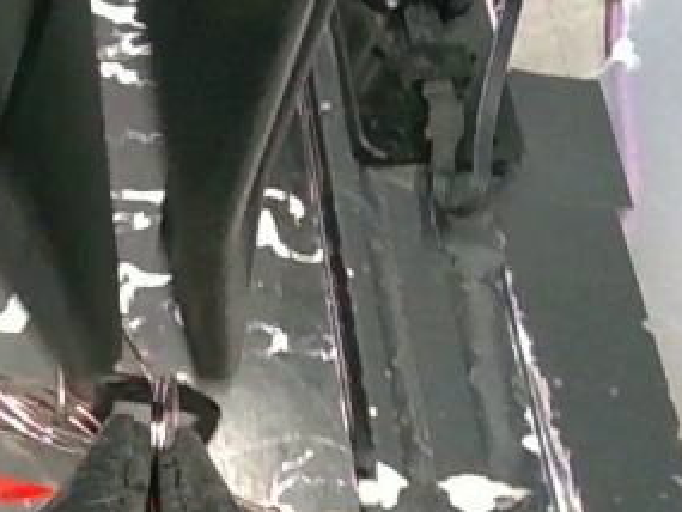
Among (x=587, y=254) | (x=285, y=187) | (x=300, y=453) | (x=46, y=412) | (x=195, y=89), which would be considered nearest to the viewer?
(x=195, y=89)

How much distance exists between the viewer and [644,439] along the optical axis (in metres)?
0.390

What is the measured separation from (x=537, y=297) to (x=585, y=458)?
6.3 cm

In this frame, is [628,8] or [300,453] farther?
[628,8]

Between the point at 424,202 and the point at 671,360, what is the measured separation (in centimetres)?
10.9

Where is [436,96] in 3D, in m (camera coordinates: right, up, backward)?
(0.036, 0.062, -0.426)

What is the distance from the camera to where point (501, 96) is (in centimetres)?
44.1

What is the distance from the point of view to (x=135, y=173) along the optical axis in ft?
1.228

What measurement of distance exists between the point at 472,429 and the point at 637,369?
0.073 m

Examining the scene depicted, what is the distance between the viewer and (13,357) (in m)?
0.326

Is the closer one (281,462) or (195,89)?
(195,89)

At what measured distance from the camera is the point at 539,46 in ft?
1.551

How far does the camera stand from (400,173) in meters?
0.416

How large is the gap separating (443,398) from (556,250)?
3.26 inches

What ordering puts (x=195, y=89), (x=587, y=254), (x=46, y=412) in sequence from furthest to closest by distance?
(x=587, y=254) > (x=46, y=412) > (x=195, y=89)

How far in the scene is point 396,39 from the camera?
1.437ft

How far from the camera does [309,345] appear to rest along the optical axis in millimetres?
365

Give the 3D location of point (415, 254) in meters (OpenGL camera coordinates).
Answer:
(0.026, 0.000, -0.400)

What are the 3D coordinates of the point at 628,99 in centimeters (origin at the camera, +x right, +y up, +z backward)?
(12.0, 6.6, -47.4)

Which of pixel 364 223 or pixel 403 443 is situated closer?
pixel 403 443

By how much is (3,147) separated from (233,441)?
0.239 m

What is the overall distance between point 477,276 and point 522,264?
2.0 centimetres

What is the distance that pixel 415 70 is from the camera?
429mm
